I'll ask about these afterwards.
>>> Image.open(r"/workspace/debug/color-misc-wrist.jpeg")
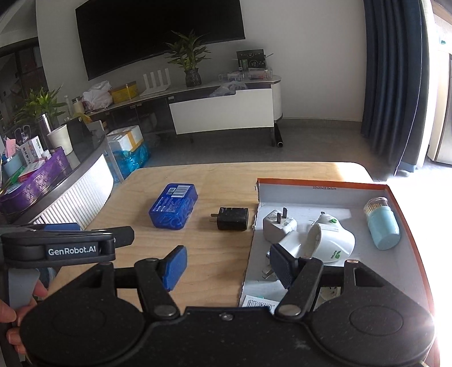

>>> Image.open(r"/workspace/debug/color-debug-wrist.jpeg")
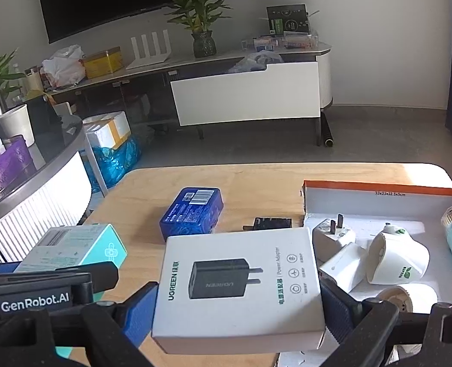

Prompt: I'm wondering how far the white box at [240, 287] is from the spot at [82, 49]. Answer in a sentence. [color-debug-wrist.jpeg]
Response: From the spot at [82, 49] to the white box at [240, 287] it is 1.952 meters.

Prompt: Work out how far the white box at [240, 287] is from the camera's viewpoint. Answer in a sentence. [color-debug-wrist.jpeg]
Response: Seen from the camera, the white box at [240, 287] lies at a depth of 0.114 meters.

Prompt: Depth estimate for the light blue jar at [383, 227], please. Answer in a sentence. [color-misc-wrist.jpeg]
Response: The depth of the light blue jar at [383, 227] is 0.219 meters.

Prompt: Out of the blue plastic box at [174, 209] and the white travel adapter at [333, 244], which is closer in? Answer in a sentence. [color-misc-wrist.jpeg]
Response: From the camera's viewpoint, the closer of the blue plastic box at [174, 209] and the white travel adapter at [333, 244] is the white travel adapter.

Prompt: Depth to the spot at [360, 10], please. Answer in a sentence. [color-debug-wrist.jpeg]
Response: The camera sees the spot at [360, 10] at a depth of 1.271 meters.

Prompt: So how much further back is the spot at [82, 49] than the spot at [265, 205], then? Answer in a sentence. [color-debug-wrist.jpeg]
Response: The extra depth of the spot at [82, 49] over the spot at [265, 205] is 1.222 meters.

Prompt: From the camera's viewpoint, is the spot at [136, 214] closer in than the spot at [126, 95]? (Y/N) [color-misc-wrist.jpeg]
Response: Y

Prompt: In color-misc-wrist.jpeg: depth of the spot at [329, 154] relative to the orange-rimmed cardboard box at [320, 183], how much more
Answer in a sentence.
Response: The extra depth of the spot at [329, 154] over the orange-rimmed cardboard box at [320, 183] is 0.873 meters.

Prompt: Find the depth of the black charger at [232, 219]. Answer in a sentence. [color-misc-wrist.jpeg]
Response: As far as I can tell, the black charger at [232, 219] is 0.302 meters from the camera.

